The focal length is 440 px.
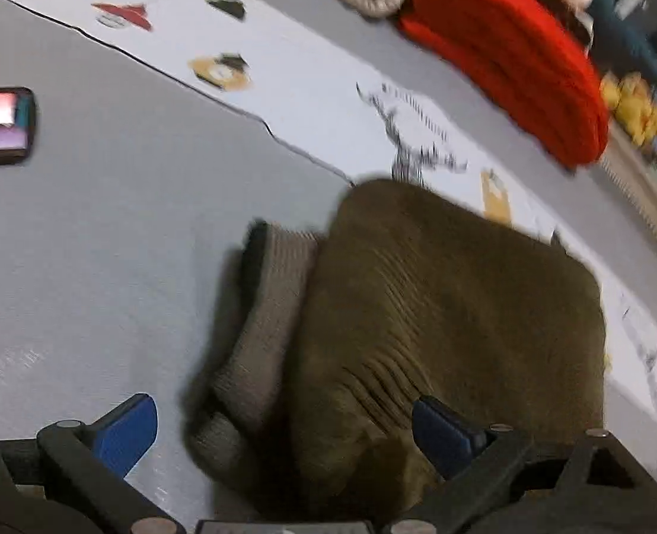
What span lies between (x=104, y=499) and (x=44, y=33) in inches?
16.70

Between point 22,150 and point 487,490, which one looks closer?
point 487,490

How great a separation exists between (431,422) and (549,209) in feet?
2.40

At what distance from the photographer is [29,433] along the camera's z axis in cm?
16.2

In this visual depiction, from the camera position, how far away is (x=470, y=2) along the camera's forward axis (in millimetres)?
748

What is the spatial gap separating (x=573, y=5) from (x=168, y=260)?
104.3 centimetres

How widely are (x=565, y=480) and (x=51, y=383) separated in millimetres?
216

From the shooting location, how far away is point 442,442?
0.12m

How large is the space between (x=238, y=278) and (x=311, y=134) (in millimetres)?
202

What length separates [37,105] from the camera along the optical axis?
26.6 cm

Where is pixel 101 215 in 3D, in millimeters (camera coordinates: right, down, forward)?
(-142, -35, 251)

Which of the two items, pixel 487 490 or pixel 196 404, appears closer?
pixel 487 490

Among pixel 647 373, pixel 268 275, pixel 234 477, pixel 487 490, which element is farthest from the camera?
pixel 647 373

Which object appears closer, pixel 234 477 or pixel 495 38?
pixel 234 477

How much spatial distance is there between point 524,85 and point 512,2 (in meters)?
0.20

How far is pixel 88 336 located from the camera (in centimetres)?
20.6

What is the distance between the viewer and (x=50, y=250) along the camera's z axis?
219 millimetres

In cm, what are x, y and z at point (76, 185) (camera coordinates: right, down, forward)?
(-16.3, -5.6, 25.2)

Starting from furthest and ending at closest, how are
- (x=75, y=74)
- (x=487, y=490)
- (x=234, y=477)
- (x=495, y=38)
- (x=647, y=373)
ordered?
(x=495, y=38) → (x=647, y=373) → (x=75, y=74) → (x=234, y=477) → (x=487, y=490)

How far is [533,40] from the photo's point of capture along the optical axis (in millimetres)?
759

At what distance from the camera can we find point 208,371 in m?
0.23

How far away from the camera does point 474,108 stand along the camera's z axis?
0.80m

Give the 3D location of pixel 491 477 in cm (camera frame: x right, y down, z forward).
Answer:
(3.2, 3.9, 7.4)
